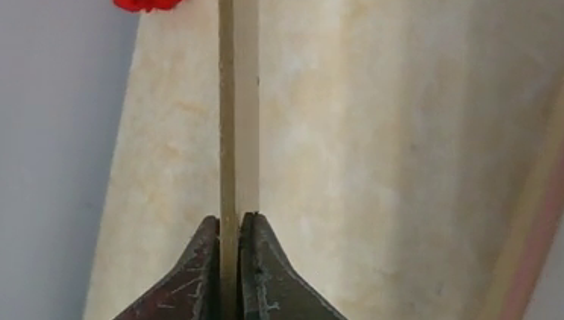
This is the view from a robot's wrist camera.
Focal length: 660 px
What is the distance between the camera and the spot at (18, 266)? about 841 millimeters
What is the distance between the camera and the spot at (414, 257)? about 457 millimeters
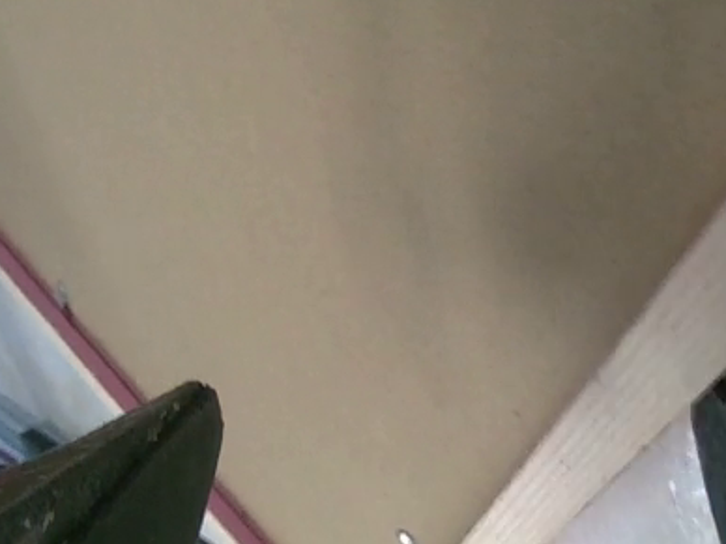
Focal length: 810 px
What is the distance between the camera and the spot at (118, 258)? about 324 millimeters
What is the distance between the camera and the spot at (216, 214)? about 247 millimeters
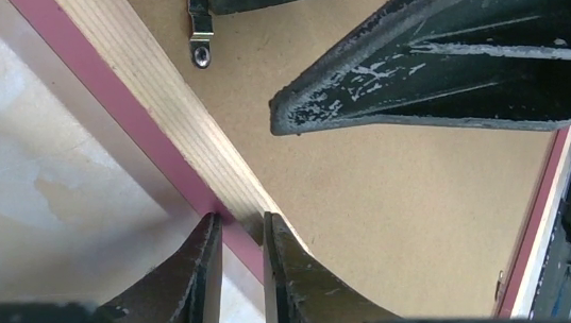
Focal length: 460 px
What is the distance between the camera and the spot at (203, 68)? about 146 millimeters
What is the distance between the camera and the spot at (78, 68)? about 116 millimeters
